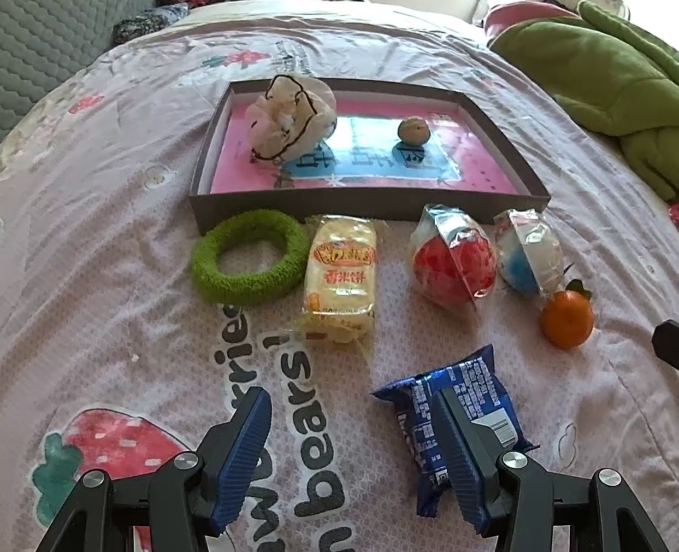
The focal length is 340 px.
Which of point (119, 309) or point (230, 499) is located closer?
point (230, 499)

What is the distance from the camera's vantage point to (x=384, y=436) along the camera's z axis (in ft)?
0.489

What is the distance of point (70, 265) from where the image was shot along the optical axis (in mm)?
191

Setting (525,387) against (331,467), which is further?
(525,387)

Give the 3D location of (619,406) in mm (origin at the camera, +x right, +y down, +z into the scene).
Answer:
(199, 89, 162)

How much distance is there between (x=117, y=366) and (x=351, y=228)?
0.535 ft

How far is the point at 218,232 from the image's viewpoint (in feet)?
0.690

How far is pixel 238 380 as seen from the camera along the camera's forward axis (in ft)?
0.537

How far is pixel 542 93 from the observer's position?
50.9 cm

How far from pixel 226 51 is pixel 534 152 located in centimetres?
53.2

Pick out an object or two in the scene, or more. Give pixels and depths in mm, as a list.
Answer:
- blue-white wrapped ball (527, 254): 187 mm
- shallow box tray (359, 200): 233 mm
- cream pouch (289, 117): 247 mm
- yellow snack pack (341, 275): 180 mm
- blue snack packet (485, 393): 141 mm
- red wrapped ball (452, 262): 163 mm

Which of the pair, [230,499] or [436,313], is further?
[436,313]

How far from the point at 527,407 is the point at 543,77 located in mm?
703

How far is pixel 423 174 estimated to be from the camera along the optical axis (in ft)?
0.964

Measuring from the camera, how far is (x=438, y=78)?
1.588 ft

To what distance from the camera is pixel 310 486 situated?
0.131 m

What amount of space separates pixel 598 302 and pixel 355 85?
0.362 meters

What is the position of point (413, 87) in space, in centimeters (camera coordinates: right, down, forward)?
(9.3, -25.1, 38.5)
